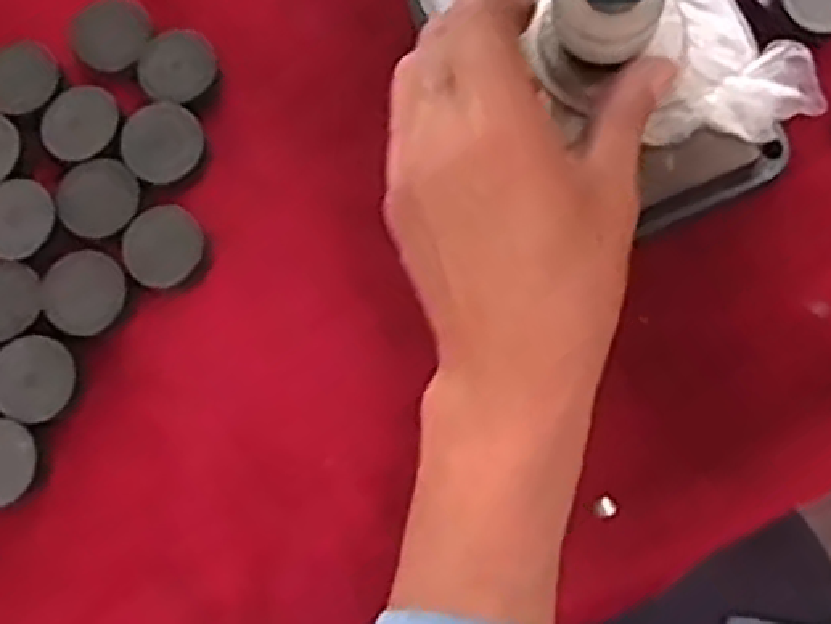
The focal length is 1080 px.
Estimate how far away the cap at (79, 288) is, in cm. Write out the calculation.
Edges: (84, 249), (84, 338)
Real size ≈ 3.5 cm
Size in pixels = 338 − 249 = 89 px
Distance = focal length × real size / size in pixels = 1080 × 3.5 / 89 = 42.5 cm
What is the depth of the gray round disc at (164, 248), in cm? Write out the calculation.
Edges: (120, 248), (208, 248)
Real size ≈ 3.5 cm
Size in pixels = 208 − 120 = 88 px
Distance = focal length × real size / size in pixels = 1080 × 3.5 / 88 = 43.0 cm
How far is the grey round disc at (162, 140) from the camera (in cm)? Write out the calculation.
Edges: (119, 145), (205, 145)
Real size ≈ 3.5 cm
Size in pixels = 205 − 119 = 86 px
Distance = focal length × real size / size in pixels = 1080 × 3.5 / 86 = 44.0 cm
